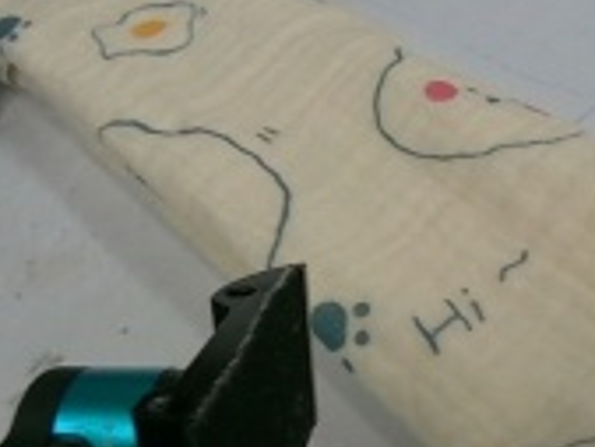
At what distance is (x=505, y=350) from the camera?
0.421 feet

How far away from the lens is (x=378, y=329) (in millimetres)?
140

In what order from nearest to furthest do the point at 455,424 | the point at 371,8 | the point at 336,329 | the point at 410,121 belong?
the point at 455,424
the point at 336,329
the point at 410,121
the point at 371,8

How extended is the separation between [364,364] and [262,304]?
0.053 metres

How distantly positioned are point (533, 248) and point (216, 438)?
87 millimetres

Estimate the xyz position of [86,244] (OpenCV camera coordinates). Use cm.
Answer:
(-5.4, 0.6, 21.9)

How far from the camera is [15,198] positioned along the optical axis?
0.795 ft

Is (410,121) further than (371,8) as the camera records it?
No

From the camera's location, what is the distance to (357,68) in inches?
7.31

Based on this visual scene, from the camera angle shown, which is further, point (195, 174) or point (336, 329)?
point (195, 174)

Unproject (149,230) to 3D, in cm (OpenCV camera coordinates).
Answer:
(-3.7, 0.2, 21.3)

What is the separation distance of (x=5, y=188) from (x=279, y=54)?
0.321 ft

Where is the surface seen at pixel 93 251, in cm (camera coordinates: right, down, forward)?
(-5.2, 0.8, 21.6)

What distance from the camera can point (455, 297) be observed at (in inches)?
5.47

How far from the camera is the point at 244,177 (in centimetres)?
17.7

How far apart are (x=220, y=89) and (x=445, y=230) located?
77 millimetres

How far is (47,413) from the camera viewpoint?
7.8 cm

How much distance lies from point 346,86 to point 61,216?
0.307 ft

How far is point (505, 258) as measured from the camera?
5.54 inches

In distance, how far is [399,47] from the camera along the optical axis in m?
0.186

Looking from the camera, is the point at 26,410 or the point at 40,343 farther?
the point at 40,343

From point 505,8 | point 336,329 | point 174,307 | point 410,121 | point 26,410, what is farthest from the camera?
point 505,8
